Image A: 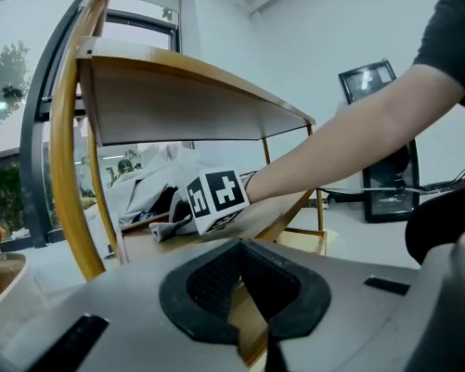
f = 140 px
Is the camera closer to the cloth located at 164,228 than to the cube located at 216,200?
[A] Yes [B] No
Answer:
[B]
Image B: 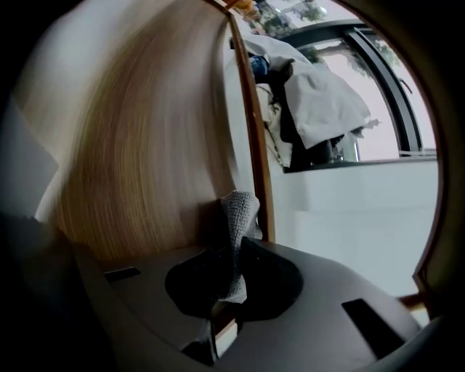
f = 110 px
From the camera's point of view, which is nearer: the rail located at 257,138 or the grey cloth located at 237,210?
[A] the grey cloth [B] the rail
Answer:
[A]
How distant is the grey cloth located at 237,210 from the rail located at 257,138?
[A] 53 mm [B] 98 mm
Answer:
[B]
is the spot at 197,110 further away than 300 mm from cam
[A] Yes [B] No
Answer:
[B]
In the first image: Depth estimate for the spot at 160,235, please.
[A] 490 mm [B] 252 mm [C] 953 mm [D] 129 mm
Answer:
[B]
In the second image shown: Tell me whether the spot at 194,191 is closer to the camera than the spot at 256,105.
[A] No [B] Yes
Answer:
[B]
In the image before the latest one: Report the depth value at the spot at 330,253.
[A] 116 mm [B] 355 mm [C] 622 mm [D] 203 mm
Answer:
[C]
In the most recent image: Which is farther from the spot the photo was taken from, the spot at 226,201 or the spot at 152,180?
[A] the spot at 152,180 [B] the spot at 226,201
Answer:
[B]
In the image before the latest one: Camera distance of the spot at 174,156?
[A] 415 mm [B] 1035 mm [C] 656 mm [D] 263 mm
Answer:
[C]
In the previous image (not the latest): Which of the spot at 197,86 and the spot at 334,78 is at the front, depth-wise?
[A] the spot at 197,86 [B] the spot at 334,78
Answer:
[A]
